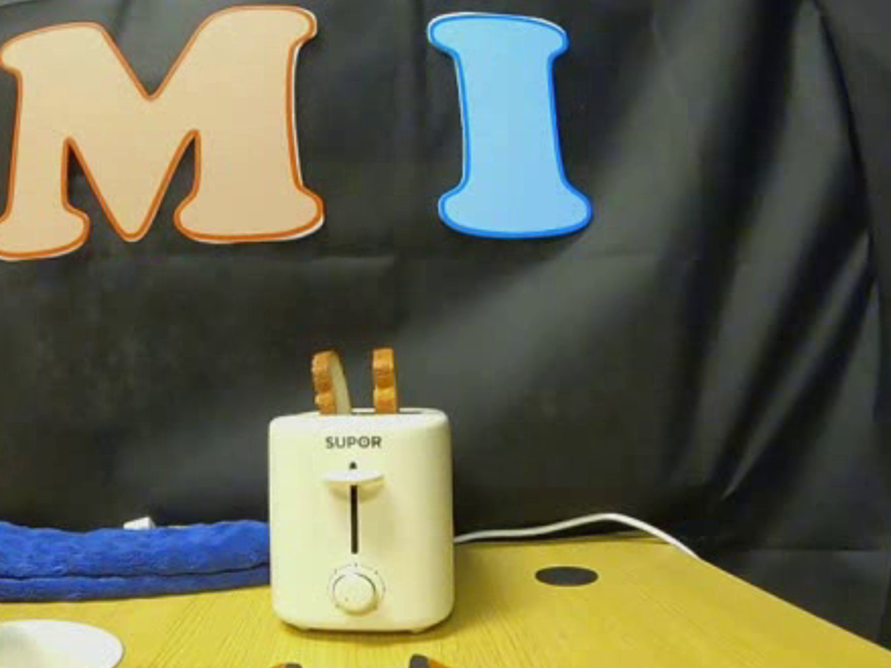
Where would you grab the blue towel at (41, 563), its left or right side, to pull it out toward the nearest side edge of the image?
1: right
2: left
2: left
Is the blue towel at (41, 563)'s pixel x-coordinate less than half the image width?
1: yes
2: no
1: yes
